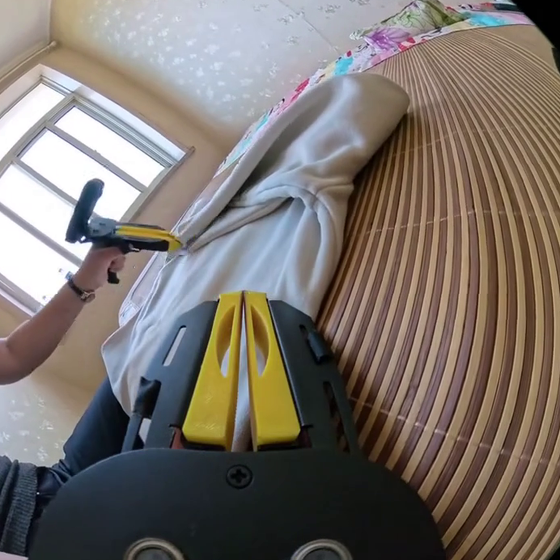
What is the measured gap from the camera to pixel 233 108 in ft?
5.290

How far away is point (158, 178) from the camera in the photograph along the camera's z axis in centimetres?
179.0

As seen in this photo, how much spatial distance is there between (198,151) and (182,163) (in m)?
0.219

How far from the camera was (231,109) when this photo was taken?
163.0 cm

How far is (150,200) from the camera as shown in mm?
1644

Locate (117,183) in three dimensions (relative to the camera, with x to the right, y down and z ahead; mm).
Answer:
(-1454, -951, 1651)

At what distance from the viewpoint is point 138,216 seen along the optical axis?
1588 millimetres

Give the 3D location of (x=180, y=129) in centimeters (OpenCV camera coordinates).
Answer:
(-88.9, -150.2, 180.5)

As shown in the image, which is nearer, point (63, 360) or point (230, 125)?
point (63, 360)

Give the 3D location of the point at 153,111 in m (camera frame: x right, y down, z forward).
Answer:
(-1.118, -1.676, 1.623)

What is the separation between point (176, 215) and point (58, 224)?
42.63 inches

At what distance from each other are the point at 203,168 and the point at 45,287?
5.814 feet

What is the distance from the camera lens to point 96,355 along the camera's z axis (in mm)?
1350

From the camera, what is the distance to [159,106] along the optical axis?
1648 millimetres

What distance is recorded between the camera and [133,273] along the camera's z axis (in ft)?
5.139

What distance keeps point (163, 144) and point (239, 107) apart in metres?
0.829

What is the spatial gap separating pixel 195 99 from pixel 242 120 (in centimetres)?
49.5

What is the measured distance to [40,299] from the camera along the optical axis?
113.4 cm

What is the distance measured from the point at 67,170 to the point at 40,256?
0.837 metres
